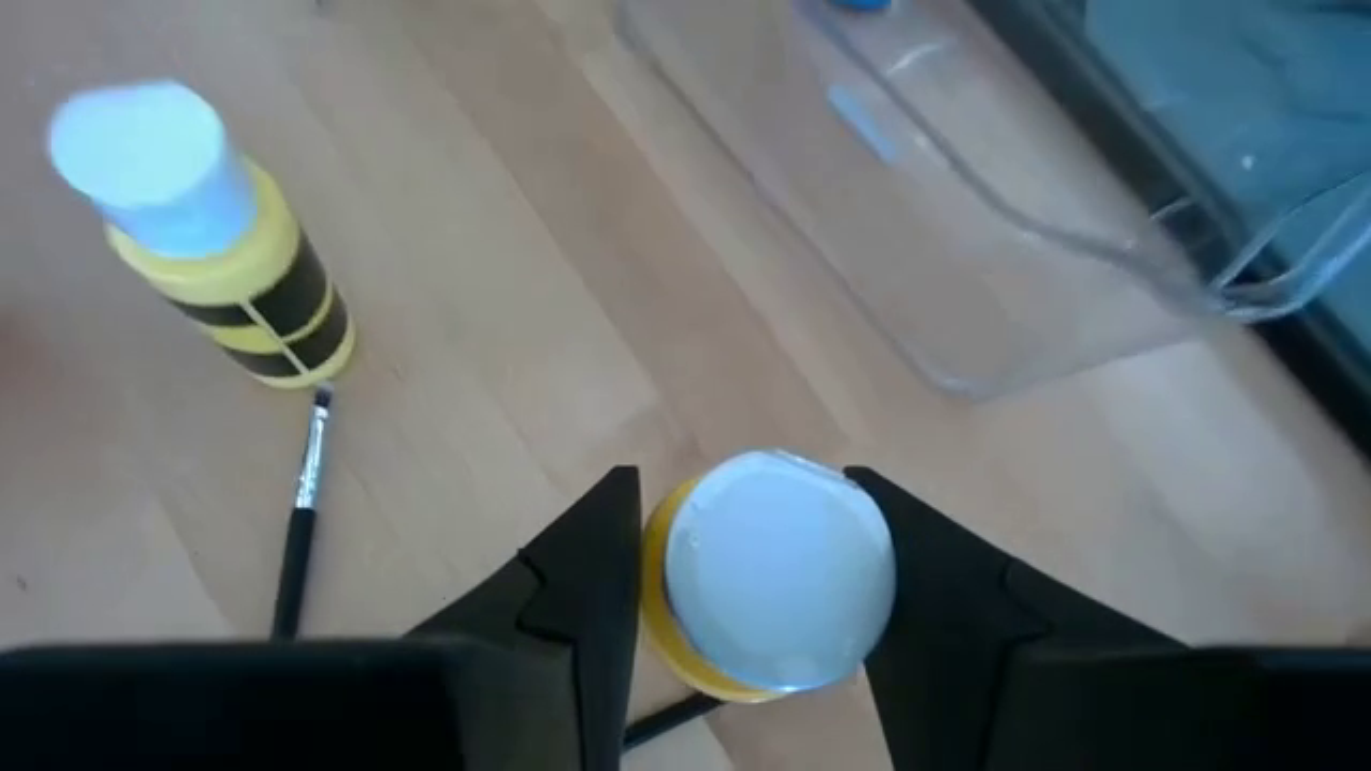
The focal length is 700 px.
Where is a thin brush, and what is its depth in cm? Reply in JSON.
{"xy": [311, 467], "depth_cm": 20.1}
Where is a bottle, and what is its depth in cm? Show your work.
Position in the image: (202, 228)
Edges: (148, 281), (272, 178)
Size in pixels = sqrt((272 - 148)^2 + (281 - 178)^2) = 161 px
Actual size: about 3.3 cm
Distance = focal length * actual size / size in pixels = 700 * 3.3 / 161 = 14.3 cm
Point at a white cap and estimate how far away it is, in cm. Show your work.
Position in the image: (140, 148)
Edges: (105, 216), (211, 110)
Size in pixels = sqrt((211 - 105)^2 + (216 - 110)^2) = 150 px
Actual size: about 2.7 cm
Distance = focal length * actual size / size in pixels = 700 * 2.7 / 150 = 12.6 cm
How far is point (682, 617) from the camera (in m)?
0.077
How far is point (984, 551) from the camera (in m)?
0.077
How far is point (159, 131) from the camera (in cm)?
12.5
